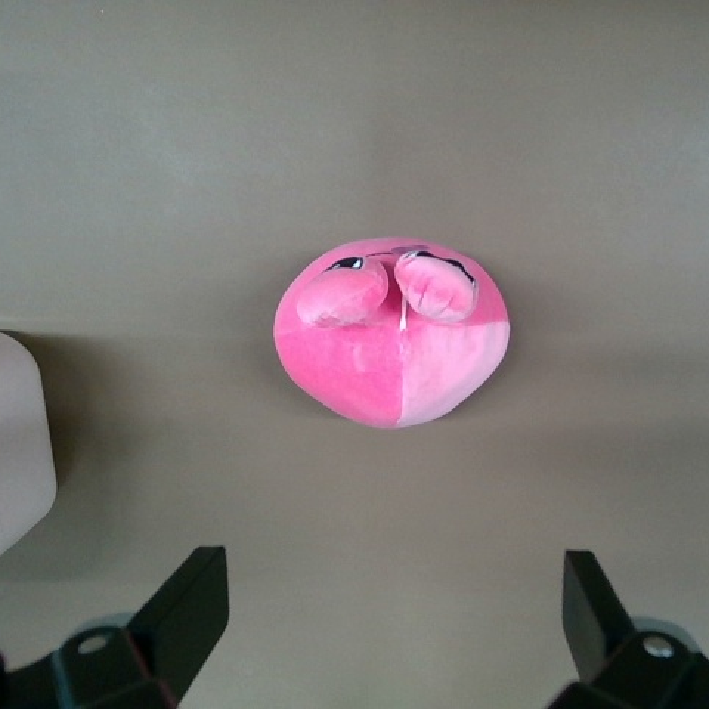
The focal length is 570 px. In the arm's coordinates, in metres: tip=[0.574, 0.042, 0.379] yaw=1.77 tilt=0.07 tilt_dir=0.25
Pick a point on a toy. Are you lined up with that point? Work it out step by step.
Toy: pixel (392, 328)
Spot straight below the gripper: (419, 377)
Offset right in the image ~ -0.017 m
Offset up in the image ~ 0.036 m
Image right, in the arm's axes = (cos(yaw), sin(yaw)) = (cos(1.77), sin(1.77)) = (-0.198, 0.980)
Image up, in the arm's axes = (-sin(yaw), cos(yaw)) = (-0.980, -0.198)
Move = offset right * image right + offset up * image up = -0.017 * (-0.198, 0.980) + 0.036 * (-0.980, -0.198) = (-0.032, -0.024) m
New position = tip + move = (0.574, 0.042) + (-0.032, -0.024) = (0.542, 0.018) m
Length of the move = sqrt((-0.032)**2 + (-0.024)**2) = 0.040 m
Lined up (within 0.02 m)? 0.040 >= 0.02, so no
